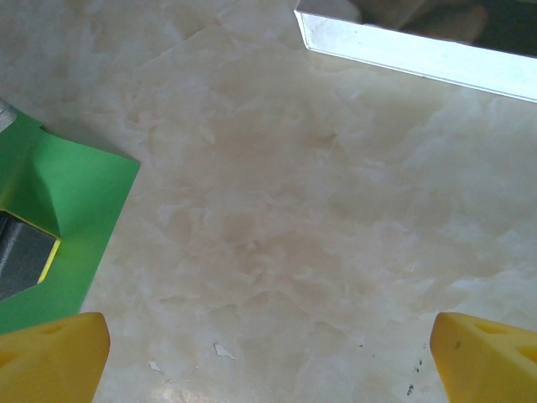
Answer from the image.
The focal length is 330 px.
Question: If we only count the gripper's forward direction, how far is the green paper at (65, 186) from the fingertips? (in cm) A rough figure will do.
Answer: 18 centimeters

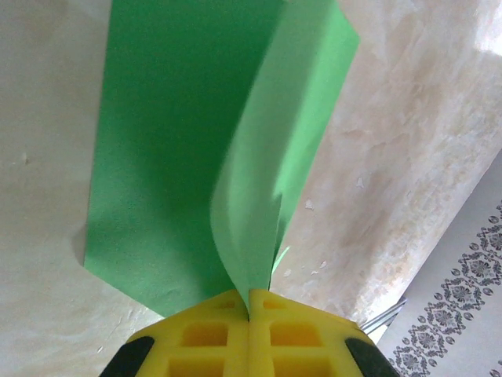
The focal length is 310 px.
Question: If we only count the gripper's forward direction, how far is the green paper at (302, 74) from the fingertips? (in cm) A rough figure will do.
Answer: 6 centimeters

